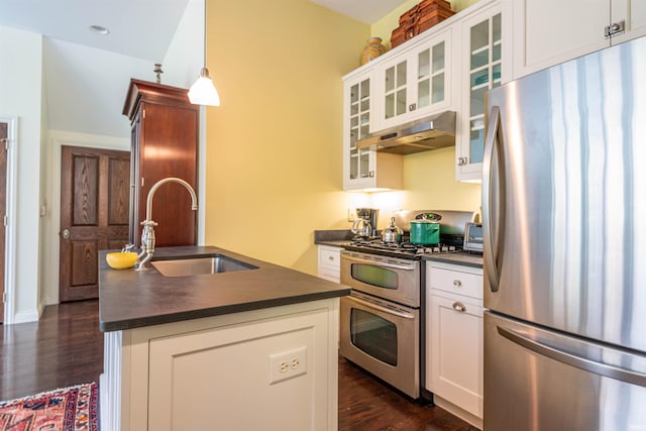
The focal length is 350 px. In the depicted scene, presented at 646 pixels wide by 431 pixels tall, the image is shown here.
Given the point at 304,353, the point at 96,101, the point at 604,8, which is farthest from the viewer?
the point at 96,101

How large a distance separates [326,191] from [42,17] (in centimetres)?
303

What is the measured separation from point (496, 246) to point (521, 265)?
13cm

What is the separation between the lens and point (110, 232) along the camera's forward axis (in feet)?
15.6

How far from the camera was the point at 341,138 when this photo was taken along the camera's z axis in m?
3.38

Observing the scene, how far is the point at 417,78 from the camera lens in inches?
102

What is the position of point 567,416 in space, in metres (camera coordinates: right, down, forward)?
(0.87, 0.71, 1.23)

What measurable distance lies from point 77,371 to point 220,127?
82.2 inches

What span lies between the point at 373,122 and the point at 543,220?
1.94 metres

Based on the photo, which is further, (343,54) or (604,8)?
(343,54)

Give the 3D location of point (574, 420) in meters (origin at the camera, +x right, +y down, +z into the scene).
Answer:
(0.88, 0.71, 1.21)

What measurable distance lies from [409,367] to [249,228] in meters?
1.57

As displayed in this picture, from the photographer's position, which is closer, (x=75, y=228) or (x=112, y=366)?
(x=112, y=366)

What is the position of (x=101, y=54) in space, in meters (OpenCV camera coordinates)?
(-2.46, -1.80, 3.85)

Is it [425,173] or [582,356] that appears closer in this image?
[582,356]

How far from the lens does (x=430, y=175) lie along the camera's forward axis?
113 inches

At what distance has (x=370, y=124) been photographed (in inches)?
120

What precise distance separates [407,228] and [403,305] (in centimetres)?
94

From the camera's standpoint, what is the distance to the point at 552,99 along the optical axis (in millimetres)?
1285

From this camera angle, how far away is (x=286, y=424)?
3.57ft

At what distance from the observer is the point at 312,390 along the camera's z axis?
1.14 metres

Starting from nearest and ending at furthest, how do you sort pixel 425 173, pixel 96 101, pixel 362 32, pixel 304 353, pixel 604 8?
pixel 304 353
pixel 604 8
pixel 425 173
pixel 362 32
pixel 96 101

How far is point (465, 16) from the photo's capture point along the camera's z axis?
2256mm
